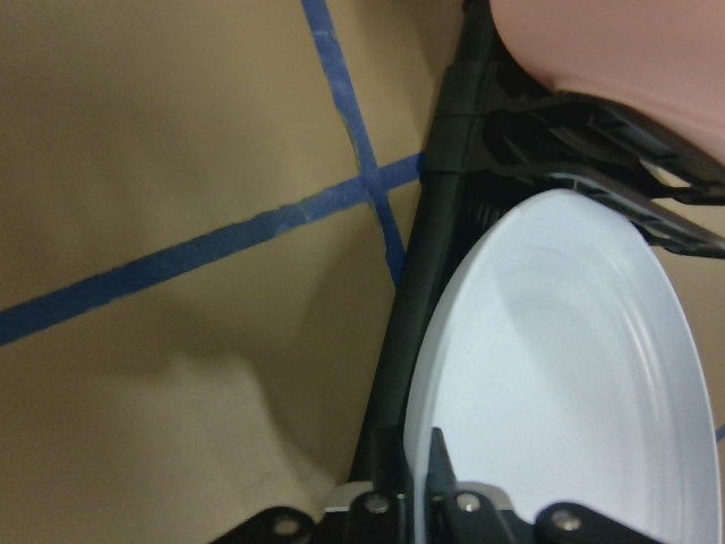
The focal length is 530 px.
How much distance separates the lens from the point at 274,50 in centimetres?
18.9

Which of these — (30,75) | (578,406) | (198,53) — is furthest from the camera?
(578,406)

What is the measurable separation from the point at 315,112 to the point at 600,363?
6.48 inches

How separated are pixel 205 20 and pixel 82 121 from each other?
52 mm

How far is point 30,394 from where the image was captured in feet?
0.540

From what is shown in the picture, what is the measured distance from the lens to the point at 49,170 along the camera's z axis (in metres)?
0.162

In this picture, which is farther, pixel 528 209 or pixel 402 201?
pixel 402 201

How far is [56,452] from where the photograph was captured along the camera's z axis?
0.170 meters

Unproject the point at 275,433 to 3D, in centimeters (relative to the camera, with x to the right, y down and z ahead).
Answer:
(-3.7, 6.3, 20.6)

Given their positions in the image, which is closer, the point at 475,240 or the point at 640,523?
the point at 475,240

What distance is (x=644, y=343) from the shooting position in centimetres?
24.4

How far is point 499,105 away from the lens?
0.677 ft

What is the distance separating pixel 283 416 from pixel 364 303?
2.15 inches

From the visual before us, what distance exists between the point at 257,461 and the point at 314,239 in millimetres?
88

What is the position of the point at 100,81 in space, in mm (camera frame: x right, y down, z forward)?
(-85, -59, 165)

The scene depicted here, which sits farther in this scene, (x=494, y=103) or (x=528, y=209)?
(x=494, y=103)

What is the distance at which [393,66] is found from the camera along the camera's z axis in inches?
8.35

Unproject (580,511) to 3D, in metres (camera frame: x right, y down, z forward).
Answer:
(0.042, 0.049, 0.107)

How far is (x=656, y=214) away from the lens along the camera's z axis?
0.193 metres

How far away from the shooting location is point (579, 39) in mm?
153

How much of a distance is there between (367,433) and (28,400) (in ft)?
0.394

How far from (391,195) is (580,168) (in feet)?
0.244

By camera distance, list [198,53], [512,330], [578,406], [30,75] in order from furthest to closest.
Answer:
[578,406]
[512,330]
[198,53]
[30,75]
